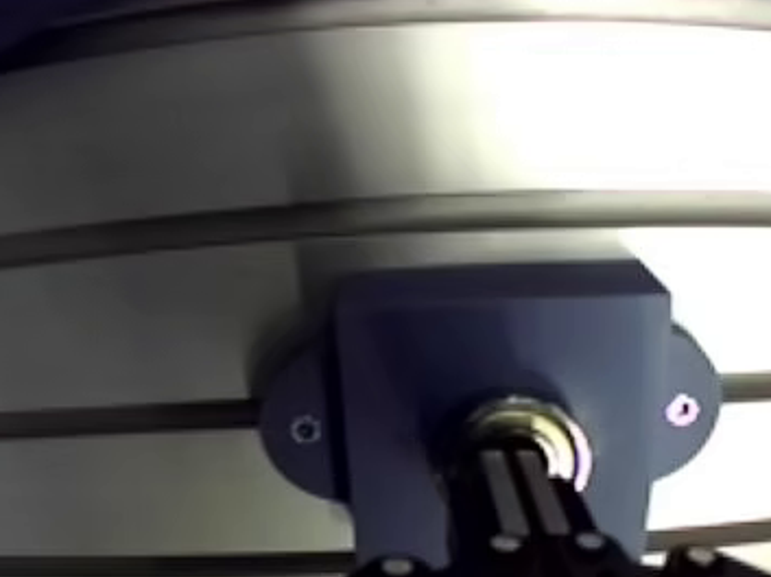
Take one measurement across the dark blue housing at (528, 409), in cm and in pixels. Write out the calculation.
True size ≈ 11.9 cm
Endpoints: (258, 425), (722, 399)
Apparent size = √((722 - 258)² + (425 - 399)²) = 465 px
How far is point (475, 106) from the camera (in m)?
0.18
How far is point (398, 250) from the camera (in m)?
0.20
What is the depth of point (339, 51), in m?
0.17
